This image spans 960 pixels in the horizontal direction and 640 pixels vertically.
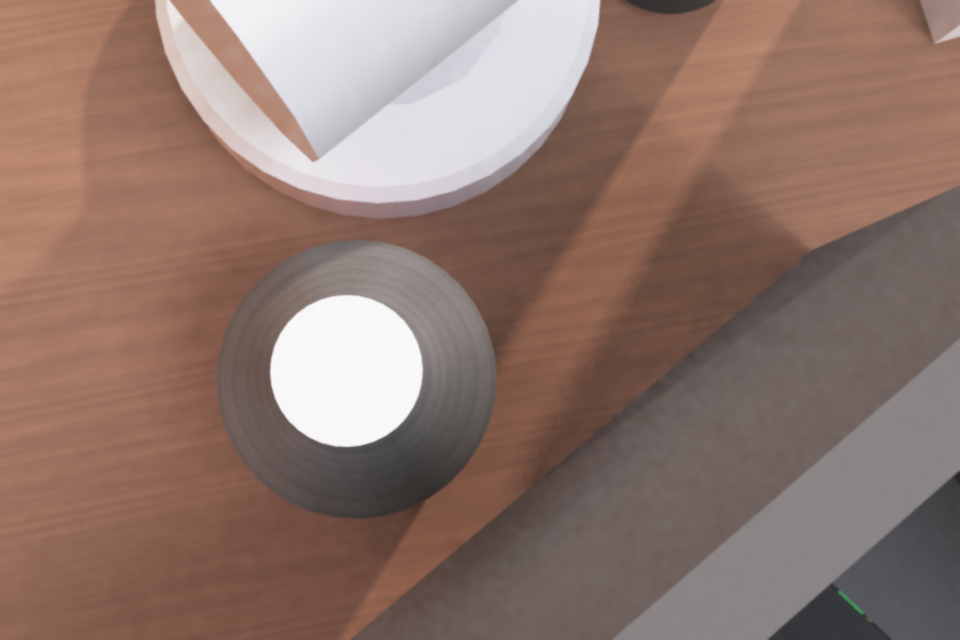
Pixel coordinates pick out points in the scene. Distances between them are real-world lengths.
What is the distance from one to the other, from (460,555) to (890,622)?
139mm

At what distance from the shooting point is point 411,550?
375 millimetres

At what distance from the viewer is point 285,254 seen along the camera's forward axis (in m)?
0.381

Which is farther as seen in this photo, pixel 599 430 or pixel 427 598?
pixel 599 430

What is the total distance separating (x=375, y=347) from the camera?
9.50 inches

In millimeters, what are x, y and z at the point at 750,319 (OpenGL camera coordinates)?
(78, 0, -347)

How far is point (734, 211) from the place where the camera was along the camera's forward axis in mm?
390

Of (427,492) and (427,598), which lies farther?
(427,598)

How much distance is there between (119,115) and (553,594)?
241 millimetres

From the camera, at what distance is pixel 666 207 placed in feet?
1.275

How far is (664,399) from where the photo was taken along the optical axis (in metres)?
0.330

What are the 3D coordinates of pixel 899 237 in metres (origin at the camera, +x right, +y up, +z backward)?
(0.098, 0.019, -0.280)

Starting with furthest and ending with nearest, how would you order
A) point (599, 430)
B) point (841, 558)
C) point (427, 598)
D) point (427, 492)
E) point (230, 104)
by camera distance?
point (599, 430)
point (230, 104)
point (427, 598)
point (427, 492)
point (841, 558)

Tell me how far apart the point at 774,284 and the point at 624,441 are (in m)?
0.096

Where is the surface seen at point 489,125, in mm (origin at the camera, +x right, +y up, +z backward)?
(3, 57, -352)

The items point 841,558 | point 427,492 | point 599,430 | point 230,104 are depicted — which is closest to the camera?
point 841,558

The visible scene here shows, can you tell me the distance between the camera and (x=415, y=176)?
1.147 feet

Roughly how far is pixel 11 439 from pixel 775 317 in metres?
0.232

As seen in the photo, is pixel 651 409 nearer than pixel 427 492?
No

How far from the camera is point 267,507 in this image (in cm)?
37.4

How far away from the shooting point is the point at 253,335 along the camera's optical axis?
0.889ft

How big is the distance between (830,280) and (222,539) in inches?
7.79

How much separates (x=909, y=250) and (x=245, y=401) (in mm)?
148
